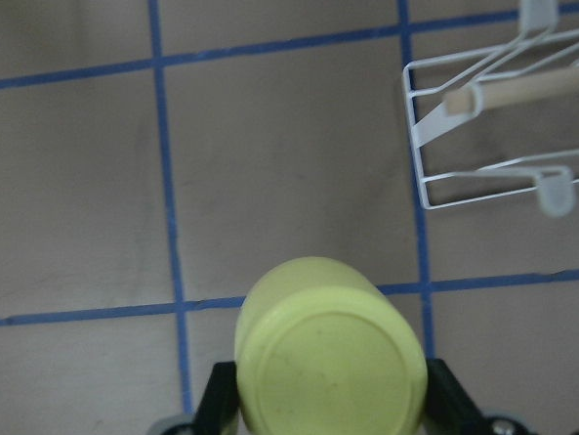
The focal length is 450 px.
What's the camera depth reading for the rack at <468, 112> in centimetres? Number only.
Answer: 25.2
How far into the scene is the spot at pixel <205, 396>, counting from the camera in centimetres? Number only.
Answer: 13.0
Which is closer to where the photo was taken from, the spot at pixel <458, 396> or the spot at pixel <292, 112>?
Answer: spot at pixel <458, 396>
